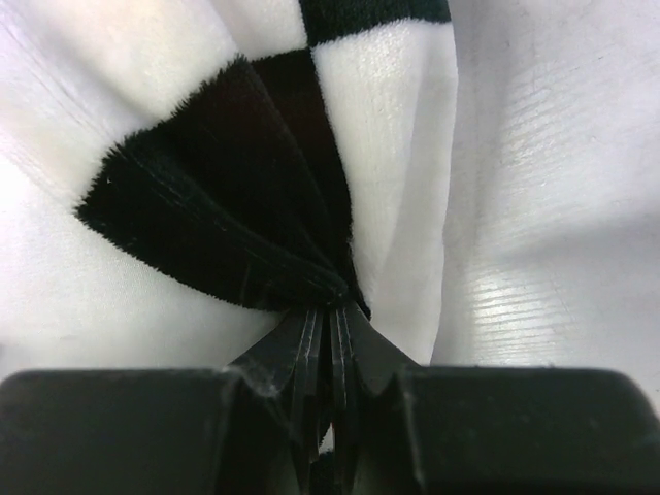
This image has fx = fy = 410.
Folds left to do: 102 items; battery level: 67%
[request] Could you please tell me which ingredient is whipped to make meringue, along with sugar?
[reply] Egg whites
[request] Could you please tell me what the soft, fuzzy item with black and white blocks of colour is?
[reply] It is a piece of plush fabric with a black and white pattern.
[request] camera to the spot seen at [237, 217] distance pls
Tell me briefly.
[reply] About 5.0 inches.
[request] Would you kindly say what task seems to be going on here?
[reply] Grasping a piece of cloth
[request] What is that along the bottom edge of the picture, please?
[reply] Black gripper fingers
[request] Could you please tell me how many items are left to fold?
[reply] There are 102 items left to fold.
[request] what is distance of pixel [349, 302] to the camera
Tell me briefly.
[reply] About 5.0 inches from the camera.
